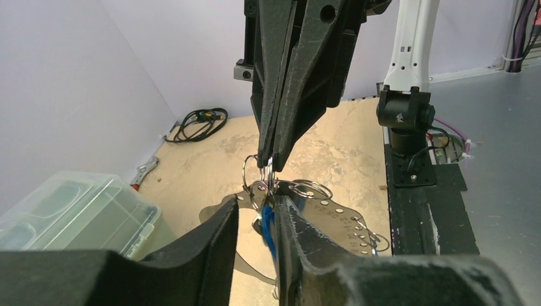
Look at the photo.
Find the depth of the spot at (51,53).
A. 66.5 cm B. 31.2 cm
A. 66.5 cm
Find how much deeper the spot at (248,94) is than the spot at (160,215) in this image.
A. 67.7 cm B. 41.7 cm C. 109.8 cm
B. 41.7 cm
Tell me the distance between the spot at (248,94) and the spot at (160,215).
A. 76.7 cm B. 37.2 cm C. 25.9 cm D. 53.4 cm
D. 53.4 cm
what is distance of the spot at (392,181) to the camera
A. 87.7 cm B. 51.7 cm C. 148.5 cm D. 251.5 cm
B. 51.7 cm
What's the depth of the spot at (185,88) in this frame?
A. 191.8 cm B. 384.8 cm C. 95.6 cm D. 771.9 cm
C. 95.6 cm
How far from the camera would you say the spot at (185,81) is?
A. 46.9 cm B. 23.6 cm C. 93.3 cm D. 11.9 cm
C. 93.3 cm
